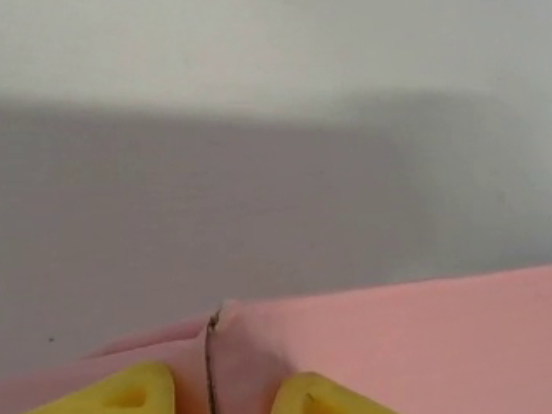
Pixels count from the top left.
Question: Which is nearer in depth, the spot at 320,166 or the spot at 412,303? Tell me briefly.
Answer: It's the spot at 412,303.

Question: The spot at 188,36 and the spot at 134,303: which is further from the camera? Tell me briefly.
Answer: I'd go with the spot at 188,36.

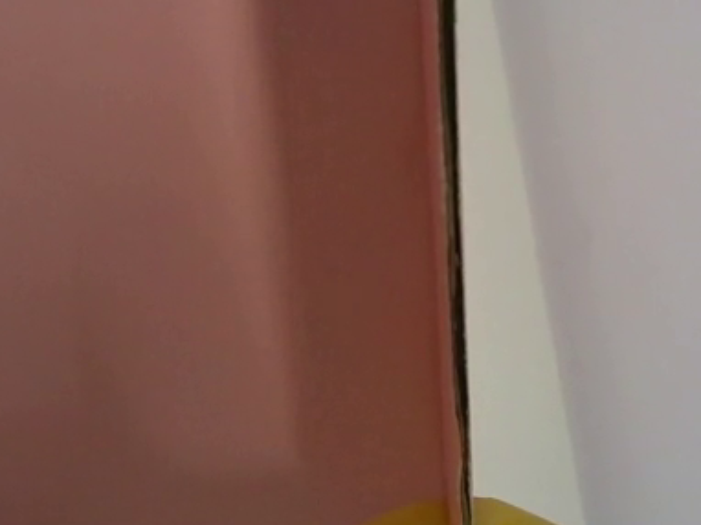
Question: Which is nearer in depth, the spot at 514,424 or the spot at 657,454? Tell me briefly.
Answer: It's the spot at 514,424.

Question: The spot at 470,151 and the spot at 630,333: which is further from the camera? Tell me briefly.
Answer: I'd go with the spot at 630,333.

